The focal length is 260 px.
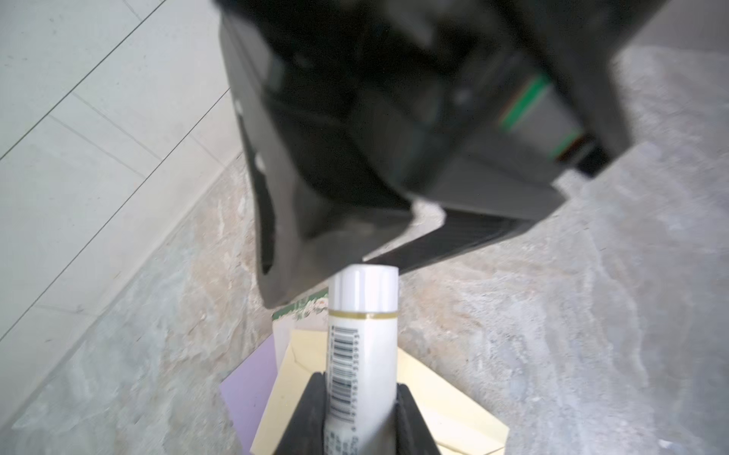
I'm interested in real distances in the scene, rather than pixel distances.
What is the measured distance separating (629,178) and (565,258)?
109mm

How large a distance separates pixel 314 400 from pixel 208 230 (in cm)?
42.3

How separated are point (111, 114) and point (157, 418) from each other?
1.286 ft

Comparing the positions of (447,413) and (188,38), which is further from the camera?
(188,38)

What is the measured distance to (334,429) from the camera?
7.7 cm

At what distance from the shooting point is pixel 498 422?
0.669ft

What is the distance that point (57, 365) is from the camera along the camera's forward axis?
1.411 ft

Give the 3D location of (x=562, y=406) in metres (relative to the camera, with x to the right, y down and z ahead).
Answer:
(0.179, 0.130, 0.215)

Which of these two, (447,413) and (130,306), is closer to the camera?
(447,413)

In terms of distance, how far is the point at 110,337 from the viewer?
15.91 inches

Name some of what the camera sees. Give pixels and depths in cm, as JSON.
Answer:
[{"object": "white glue stick", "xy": [361, 355], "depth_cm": 7.6}, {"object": "white cap", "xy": [363, 291], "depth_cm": 7.8}]

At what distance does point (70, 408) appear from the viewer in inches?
14.72

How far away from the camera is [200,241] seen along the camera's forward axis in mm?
423

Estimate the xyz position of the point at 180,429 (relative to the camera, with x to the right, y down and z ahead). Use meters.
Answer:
(-0.208, 0.213, 0.309)

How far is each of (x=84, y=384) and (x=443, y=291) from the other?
0.538 metres

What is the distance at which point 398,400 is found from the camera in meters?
0.079

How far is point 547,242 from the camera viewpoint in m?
0.266

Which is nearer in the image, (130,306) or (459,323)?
(459,323)
